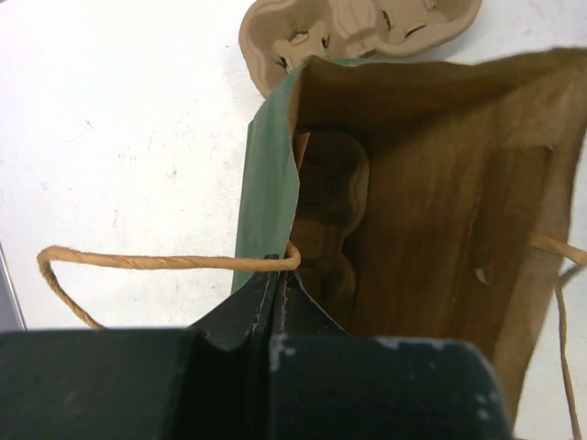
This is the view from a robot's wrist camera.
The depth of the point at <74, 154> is 46.1 centimetres.
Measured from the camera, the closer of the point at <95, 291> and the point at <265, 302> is the point at <265, 302>.
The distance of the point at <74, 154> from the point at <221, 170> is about 20.4 centimetres.
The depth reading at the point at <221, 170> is 42.0 centimetres.
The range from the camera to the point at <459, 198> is 19.5 centimetres.
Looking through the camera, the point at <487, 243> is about 18.2 centimetres away.
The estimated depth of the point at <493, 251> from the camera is 17.9 centimetres.
